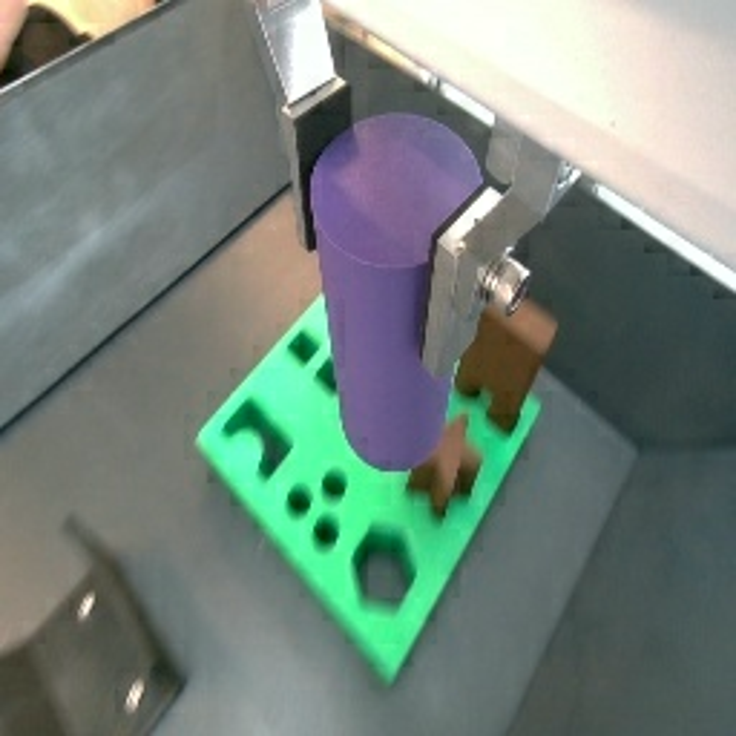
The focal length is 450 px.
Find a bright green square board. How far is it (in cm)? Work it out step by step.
Location: (343, 518)
Opposite edges: (221, 408), (468, 543)
Size in the image = sqrt((468 - 221)^2 + (543 - 408)^2) = 281 px
Real size: about 23.9 cm
Depth = focal length * real size / size in the image = 450 * 23.9 / 281 = 38.3 cm
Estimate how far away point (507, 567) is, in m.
0.410
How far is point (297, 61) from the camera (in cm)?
12.6
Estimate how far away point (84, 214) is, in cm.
49.8
